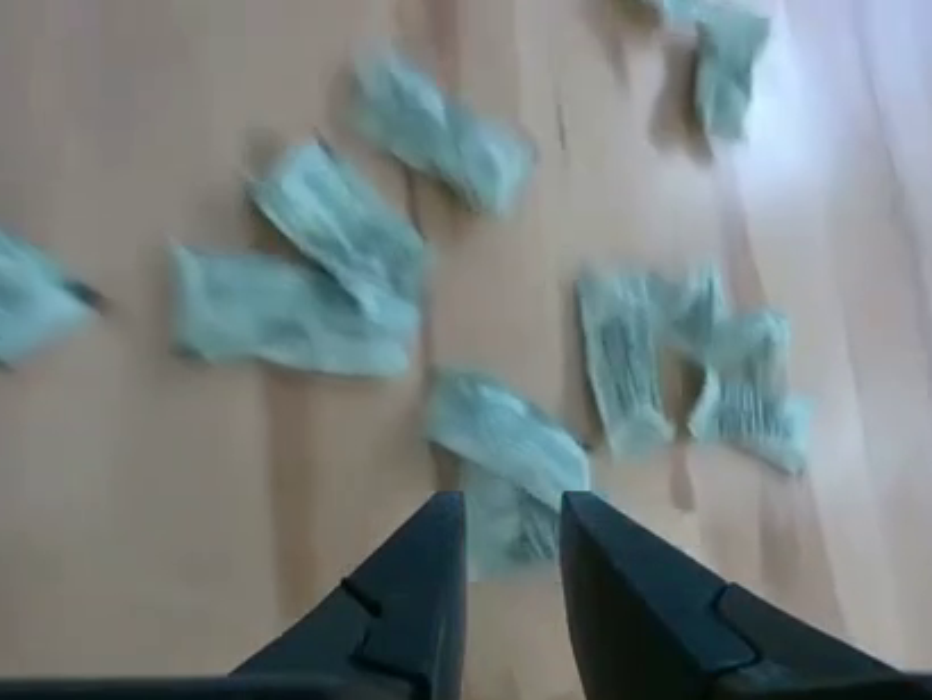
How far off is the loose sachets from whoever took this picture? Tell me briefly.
Close to 19.1cm.
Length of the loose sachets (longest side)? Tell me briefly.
Approximately 5.0cm.
